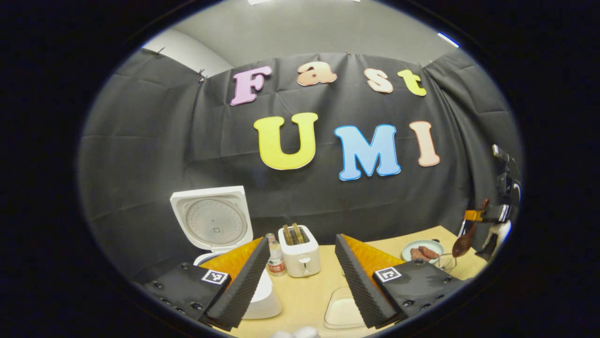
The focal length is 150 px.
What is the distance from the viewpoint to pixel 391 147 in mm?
730

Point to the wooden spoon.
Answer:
(464, 239)

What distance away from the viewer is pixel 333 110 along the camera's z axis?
773 millimetres

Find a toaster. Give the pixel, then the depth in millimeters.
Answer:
(300, 256), 439 millimeters

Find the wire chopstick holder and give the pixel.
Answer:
(447, 262)

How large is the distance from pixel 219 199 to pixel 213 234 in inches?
6.51

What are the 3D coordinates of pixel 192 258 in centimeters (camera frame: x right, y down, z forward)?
(-72.6, 67.9, 63.8)

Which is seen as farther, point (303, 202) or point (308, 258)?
point (303, 202)

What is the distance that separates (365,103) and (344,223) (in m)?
0.814

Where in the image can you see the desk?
[304,300]

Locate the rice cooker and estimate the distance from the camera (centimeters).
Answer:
(213, 225), 41.4 centimeters

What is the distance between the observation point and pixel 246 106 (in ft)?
2.721

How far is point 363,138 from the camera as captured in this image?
2.463 feet

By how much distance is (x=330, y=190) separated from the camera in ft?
2.586

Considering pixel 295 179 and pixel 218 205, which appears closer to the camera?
pixel 218 205

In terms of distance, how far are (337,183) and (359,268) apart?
2.381 feet

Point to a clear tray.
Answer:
(342,312)

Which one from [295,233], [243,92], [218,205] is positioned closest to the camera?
[218,205]

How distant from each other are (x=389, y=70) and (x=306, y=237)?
1.302 meters

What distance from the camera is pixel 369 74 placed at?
0.728 m

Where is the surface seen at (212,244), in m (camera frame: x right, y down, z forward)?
(-0.328, 0.312, 0.423)

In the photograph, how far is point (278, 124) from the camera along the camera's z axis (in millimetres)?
799

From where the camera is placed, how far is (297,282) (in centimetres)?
43.4
